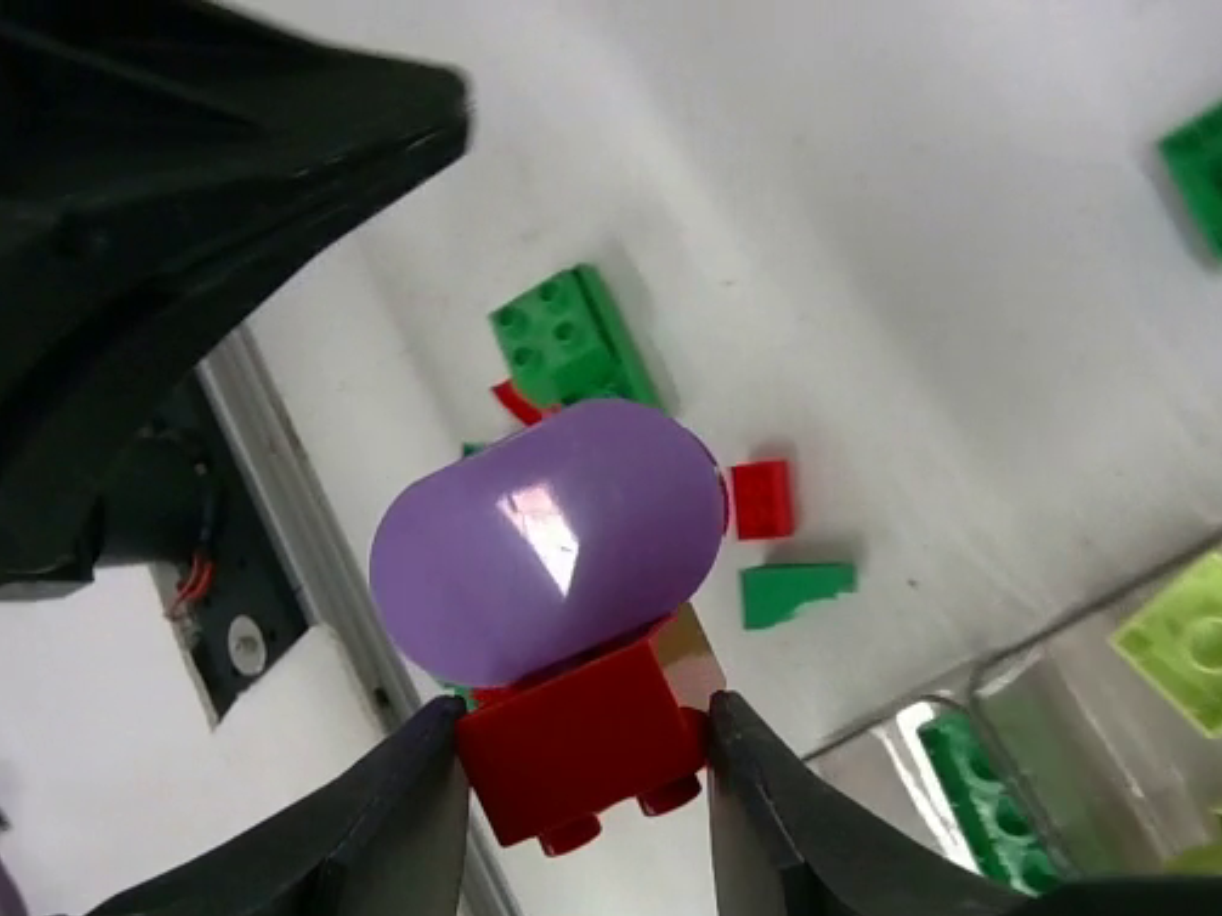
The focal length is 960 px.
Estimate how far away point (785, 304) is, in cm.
29.4
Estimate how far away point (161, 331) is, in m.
0.172
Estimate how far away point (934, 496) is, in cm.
27.5
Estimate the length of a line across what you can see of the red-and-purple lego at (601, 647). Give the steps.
True size: about 6.6 cm
Edges: (501, 443), (679, 805)
Size in the image = sqrt((679 - 501)^2 + (805 - 443)^2) = 403 px
